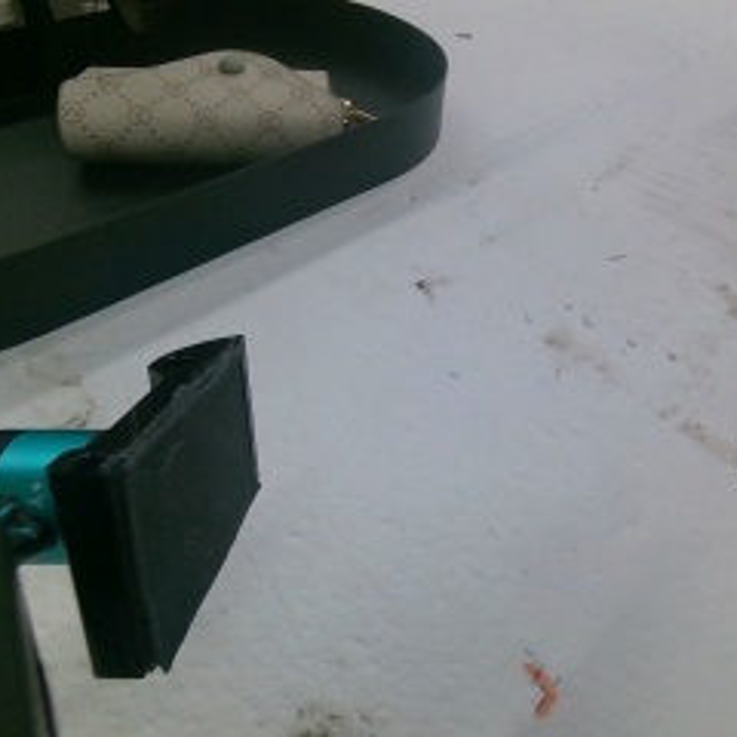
To move the beige patterned key pouch to the centre of the picture, should it be slid left or right?
Answer: Right
Pushing the beige patterned key pouch from its right side in the image, would it travel toward the edge or the middle of the photo?
Answer: The edge
